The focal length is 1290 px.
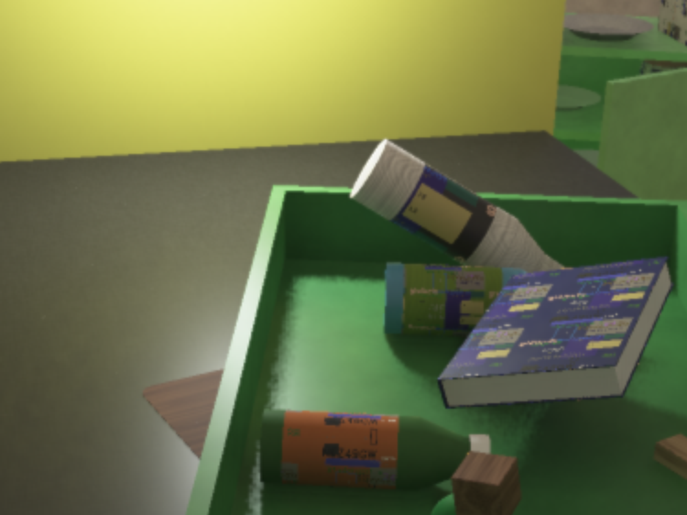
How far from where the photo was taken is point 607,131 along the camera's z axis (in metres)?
1.884

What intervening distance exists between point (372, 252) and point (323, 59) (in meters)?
0.410

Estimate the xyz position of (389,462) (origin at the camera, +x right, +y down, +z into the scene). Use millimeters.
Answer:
(31, 138, 868)

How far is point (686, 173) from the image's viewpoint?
6.600 ft

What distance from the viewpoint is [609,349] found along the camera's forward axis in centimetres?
88.7

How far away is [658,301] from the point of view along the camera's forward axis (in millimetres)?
984

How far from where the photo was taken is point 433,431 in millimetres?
879

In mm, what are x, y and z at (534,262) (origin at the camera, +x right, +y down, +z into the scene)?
(168, 5, 1144)

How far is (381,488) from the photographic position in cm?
88.5

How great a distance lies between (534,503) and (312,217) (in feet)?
1.485

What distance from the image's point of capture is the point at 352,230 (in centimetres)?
125.9

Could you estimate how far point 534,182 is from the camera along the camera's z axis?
151.7cm
